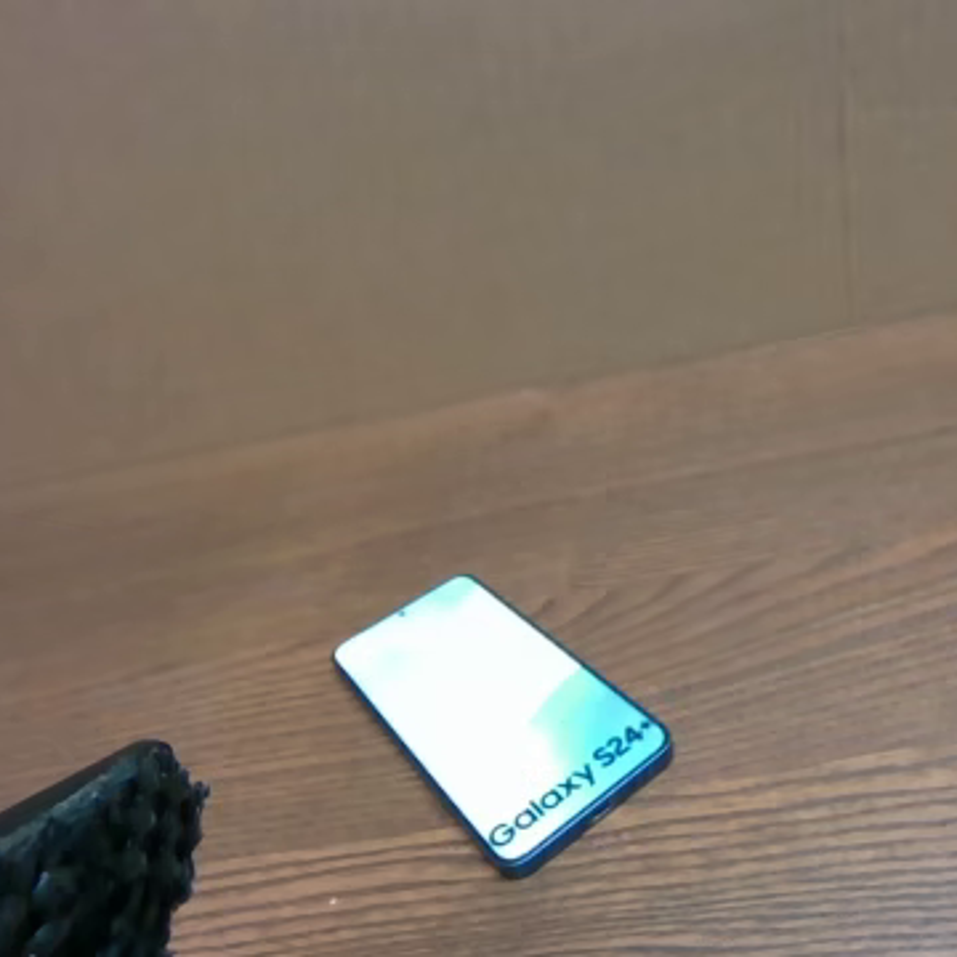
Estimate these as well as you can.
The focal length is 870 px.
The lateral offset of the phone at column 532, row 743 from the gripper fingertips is 27 mm to the left.
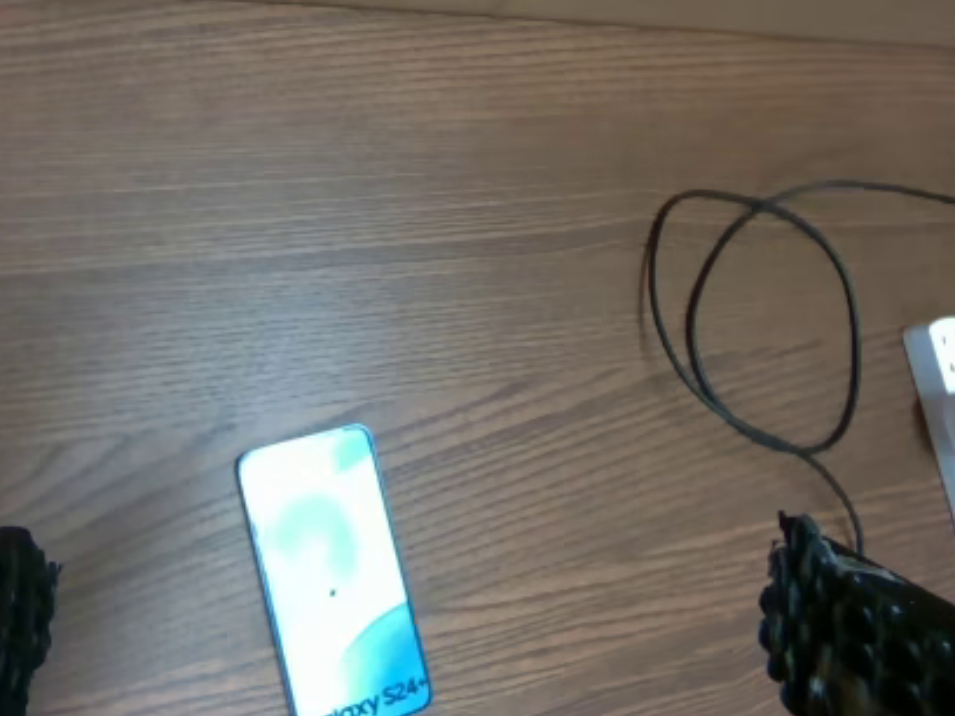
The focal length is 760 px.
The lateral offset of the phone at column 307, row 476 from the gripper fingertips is 59 mm to the left.
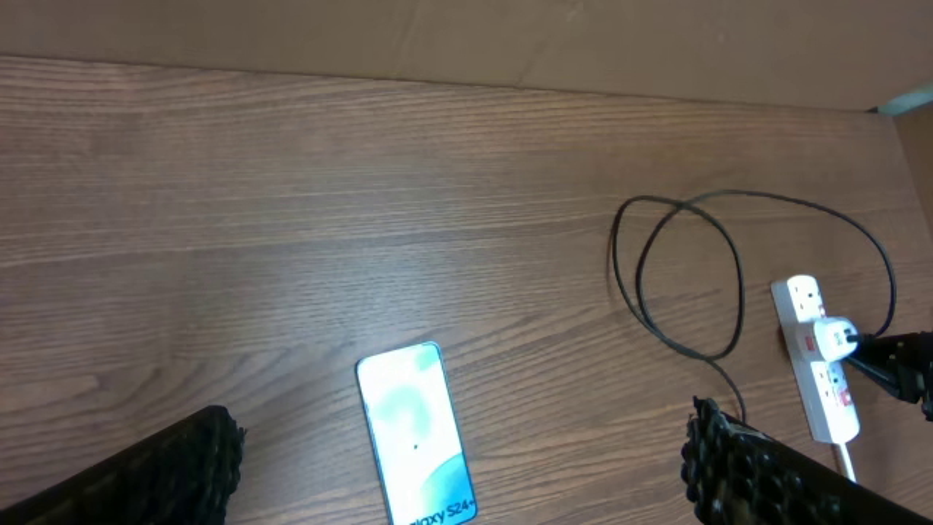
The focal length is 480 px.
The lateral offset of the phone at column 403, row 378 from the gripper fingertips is 57 mm to the left.
